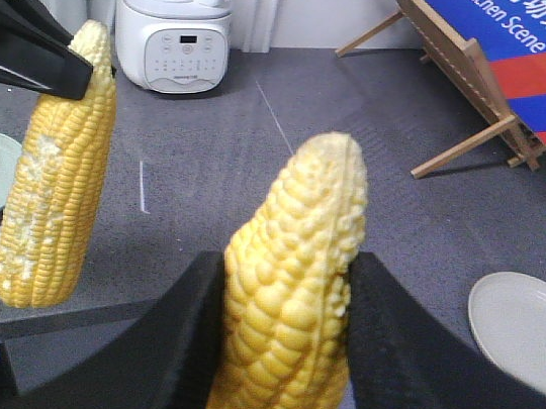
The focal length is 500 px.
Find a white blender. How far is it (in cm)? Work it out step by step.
Location: (172, 13)
Edge pixels: (117, 12), (230, 16)
Size in pixels = √((230 - 117)² + (16 - 12)²) = 113 px
Physical size ≈ 19.8 cm
Depth = focal length × physical size / size in pixels = 500 × 19.8 / 113 = 87.6 cm
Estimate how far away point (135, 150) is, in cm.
81.1
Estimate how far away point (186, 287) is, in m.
0.098
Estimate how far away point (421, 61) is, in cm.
126.1
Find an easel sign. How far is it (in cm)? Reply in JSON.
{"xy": [534, 3], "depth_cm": 95.6}
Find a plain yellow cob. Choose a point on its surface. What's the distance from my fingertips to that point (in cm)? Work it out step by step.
Where the fingertips would meet: at (286, 288), depth ≈ 12.0 cm
Plain yellow cob: at (51, 209), depth ≈ 29.1 cm
Forward = object depth - fingertip depth = 29.1 - 12.0 = 17.1 cm
Right of the fingertips ≈ -13.6 cm
Down from the fingertips ≈ -0.4 cm
Total distance = √(forward² + right² + down²) = √(17.1² + (-13.6)² + (-0.4)²) = 21.9 cm
